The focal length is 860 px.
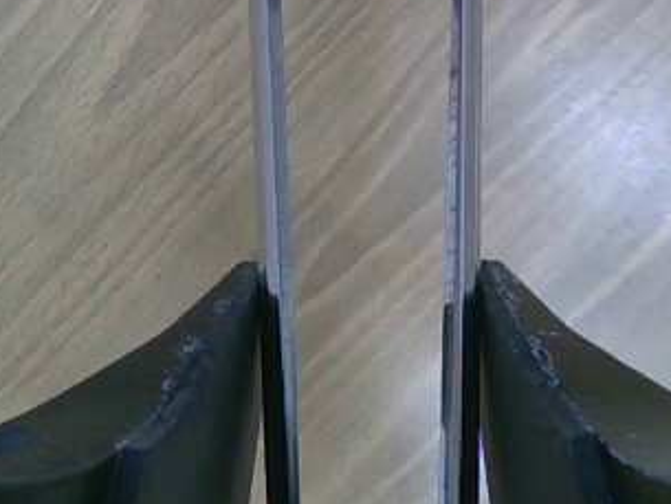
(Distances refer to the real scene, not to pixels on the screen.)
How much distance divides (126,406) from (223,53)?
0.494ft

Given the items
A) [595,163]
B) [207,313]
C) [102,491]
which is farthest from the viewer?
[595,163]

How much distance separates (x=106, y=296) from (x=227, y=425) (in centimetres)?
12.8

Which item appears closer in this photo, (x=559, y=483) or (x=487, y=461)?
(x=559, y=483)

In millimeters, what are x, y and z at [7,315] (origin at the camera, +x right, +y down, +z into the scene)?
(-87, 17, 235)

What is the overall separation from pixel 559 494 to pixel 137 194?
0.549ft

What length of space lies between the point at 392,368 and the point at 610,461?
162 mm

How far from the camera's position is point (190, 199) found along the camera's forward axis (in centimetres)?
22.8

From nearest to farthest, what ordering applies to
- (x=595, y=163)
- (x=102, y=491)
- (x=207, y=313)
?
(x=102, y=491) → (x=207, y=313) → (x=595, y=163)

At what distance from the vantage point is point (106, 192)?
0.230 metres

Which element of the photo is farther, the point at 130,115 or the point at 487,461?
the point at 130,115

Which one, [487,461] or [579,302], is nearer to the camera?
[487,461]

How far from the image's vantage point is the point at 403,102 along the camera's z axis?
0.222 meters

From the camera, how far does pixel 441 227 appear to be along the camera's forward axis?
0.225 metres

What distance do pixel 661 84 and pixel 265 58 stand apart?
104mm

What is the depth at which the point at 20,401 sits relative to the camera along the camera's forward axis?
238 mm

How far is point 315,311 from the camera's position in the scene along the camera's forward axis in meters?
0.229

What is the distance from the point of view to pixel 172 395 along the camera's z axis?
3.65 inches

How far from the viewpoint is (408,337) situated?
22.9cm

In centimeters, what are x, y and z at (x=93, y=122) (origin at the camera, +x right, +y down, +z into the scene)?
(-6.4, -3.4, 22.8)

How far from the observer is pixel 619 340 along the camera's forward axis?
0.226 meters

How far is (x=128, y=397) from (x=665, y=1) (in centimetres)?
18.2

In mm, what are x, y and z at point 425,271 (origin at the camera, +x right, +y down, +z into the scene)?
(24, 5, 226)
